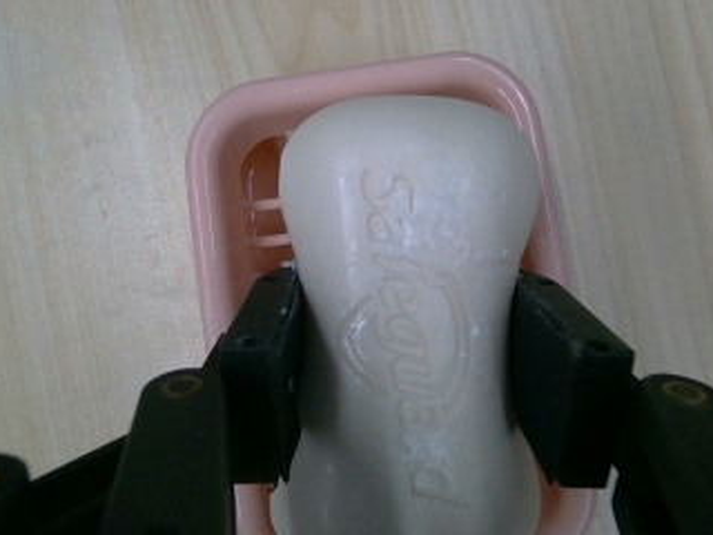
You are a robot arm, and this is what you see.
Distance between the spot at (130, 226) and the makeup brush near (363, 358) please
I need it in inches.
Makeup brush not visible
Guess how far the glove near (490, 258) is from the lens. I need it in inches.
No glove in this image
What depth does the camera see the spot at (339, 270) at, in inches?
2.9
Locate the pink soap dish with one point.
(217, 201)
